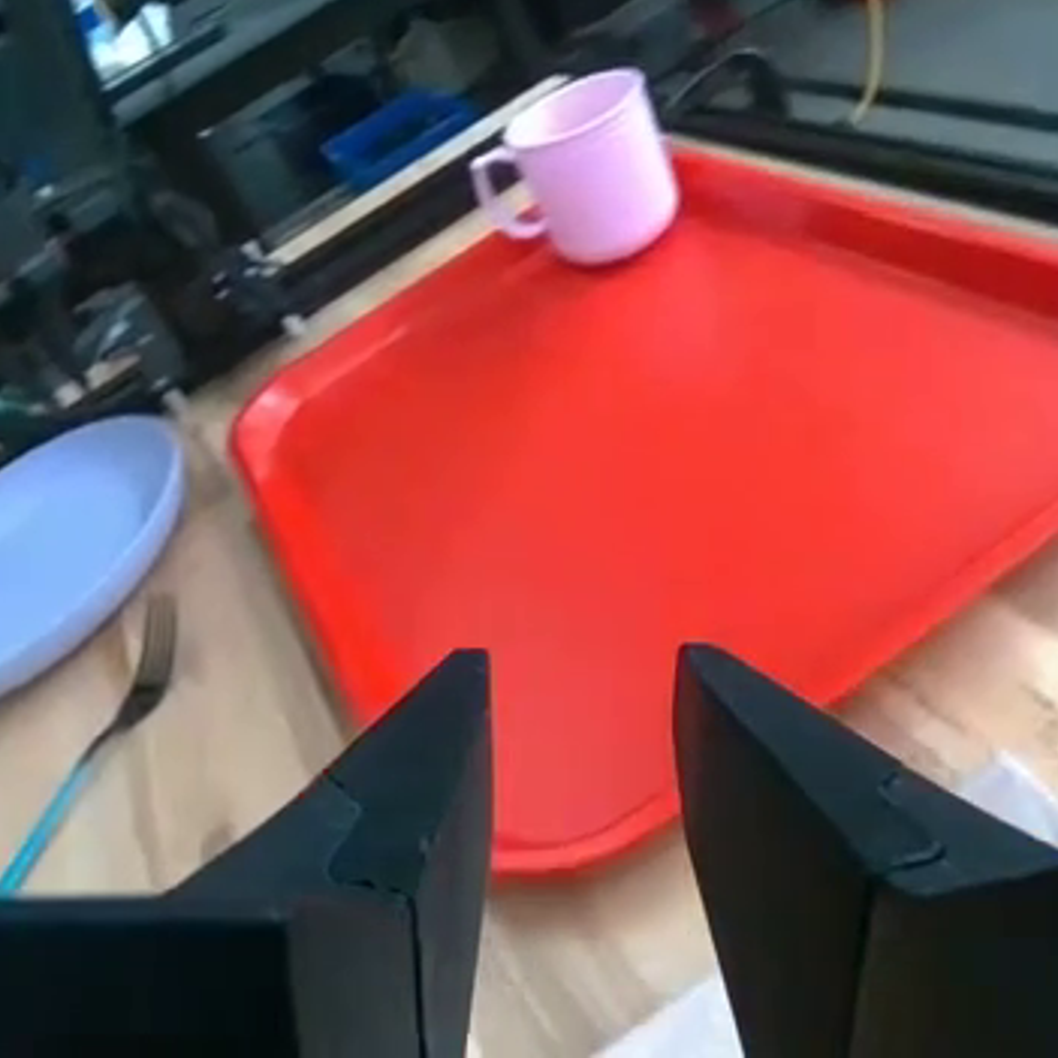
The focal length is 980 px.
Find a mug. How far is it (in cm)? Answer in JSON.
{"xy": [583, 149], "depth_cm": 56.5}
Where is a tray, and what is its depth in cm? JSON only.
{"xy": [739, 441], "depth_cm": 44.5}
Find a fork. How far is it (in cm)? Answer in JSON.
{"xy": [161, 622], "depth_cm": 53.2}
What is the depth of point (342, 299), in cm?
77.3
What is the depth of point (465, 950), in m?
0.080
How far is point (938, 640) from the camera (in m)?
0.331
